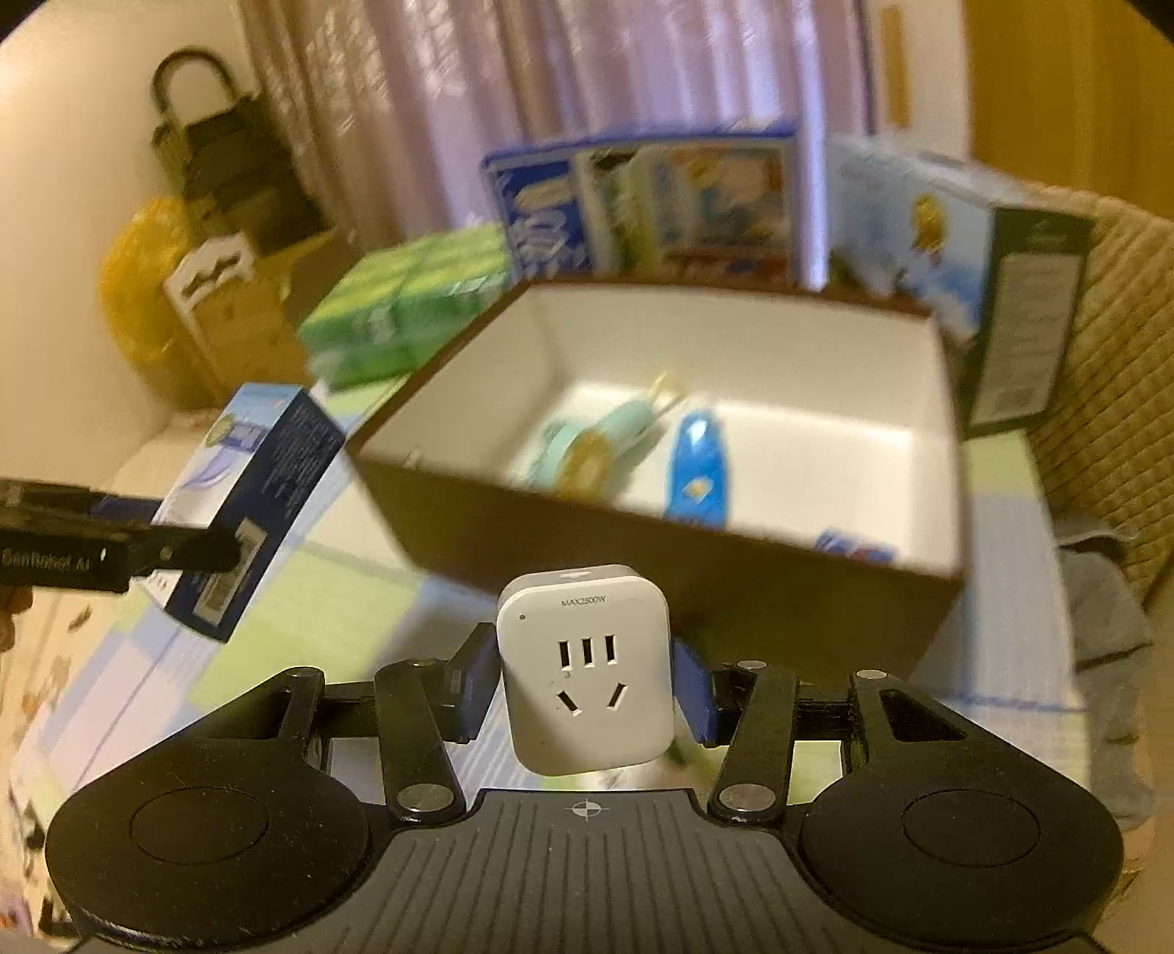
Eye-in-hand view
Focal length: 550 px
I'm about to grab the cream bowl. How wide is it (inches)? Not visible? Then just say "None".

None

Locate an open white-lined box and estimate the distance from the camera (inches). Not visible? Then just say "None".

(741, 345), 16.1 inches

width of the white square plastic socket adapter (inches)? Not visible? Then just say "None".

The white square plastic socket adapter is approximately 1.5 inches in width.

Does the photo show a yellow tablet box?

nope

